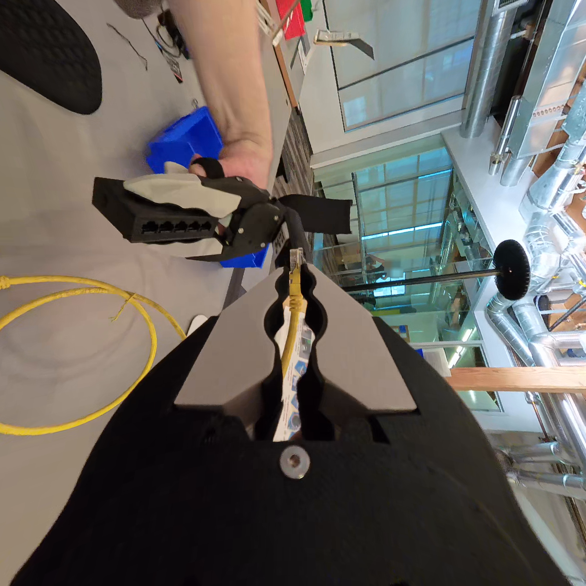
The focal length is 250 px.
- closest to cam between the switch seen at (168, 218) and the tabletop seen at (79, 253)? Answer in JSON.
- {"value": "switch"}
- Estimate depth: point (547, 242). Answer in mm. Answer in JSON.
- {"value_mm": 2498}
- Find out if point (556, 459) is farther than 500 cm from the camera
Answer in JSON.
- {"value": false}
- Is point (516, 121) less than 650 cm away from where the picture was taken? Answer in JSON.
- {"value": true}
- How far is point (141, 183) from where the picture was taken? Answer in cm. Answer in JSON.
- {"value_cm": 18.9}
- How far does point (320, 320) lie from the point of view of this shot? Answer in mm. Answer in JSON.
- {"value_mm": 98}
